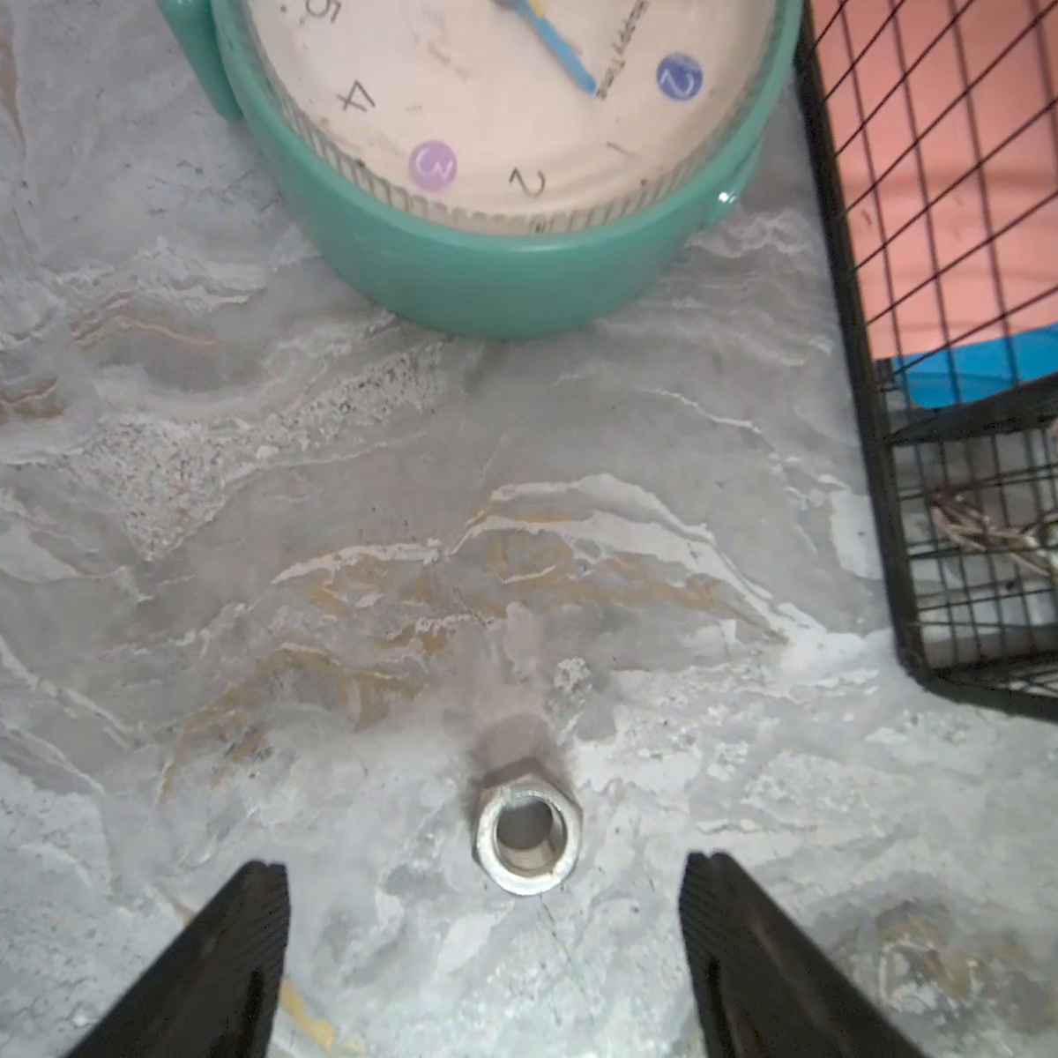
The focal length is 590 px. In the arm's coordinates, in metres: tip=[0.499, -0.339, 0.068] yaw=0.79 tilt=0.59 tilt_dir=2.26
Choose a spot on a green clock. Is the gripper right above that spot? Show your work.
Green clock: at (480, 265)
Where the gripper would land: (472, 788)
Gap right in the image ≈ -0.001 m
Gap up in the image ≈ 0.105 m
Image right, in the arm's axes = (cos(yaw), sin(yaw)) = (cos(0.79), sin(0.79)) = (0.704, 0.710)
Image up, in the arm's axes = (-sin(yaw), cos(yaw)) = (-0.710, 0.704)
Move = gap right × image right + gap up × image up = -0.001 × (0.704, 0.710) + 0.105 × (-0.710, 0.704) = (-0.075, 0.073) m
Goal = tip + move = (0.499, -0.339) + (-0.075, 0.073) = (0.424, -0.266) m
Distance to move = √((-0.075)² + 0.073²) = 0.105 m
Lined up (within 0.02 m)? 0.105 ≥ 0.02, so no
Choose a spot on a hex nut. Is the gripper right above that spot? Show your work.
Hex nut: at (525, 838)
Where the gripper would land: (472, 788)
Gap right in the image ≈ 0.012 m
Gap up in the image ≈ -0.011 m
Image right, in the arm's axes = (cos(yaw), sin(yaw)) = (cos(0.79), sin(0.79)) = (0.704, 0.710)
Image up, in the arm's axes = (-sin(yaw), cos(yaw)) = (-0.710, 0.704)
Move = gap right × image right + gap up × image up = 0.012 × (0.704, 0.710) + (-0.011) × (-0.710, 0.704) = (0.016, 0.001) m
Goal = tip + move = (0.499, -0.339) + (0.016, 0.001) = (0.515, -0.338) m
Distance to move = √(0.016² + 0.001²) = 0.016 m
Lined up (within 0.02 m)? 0.016 < 0.02, so yes
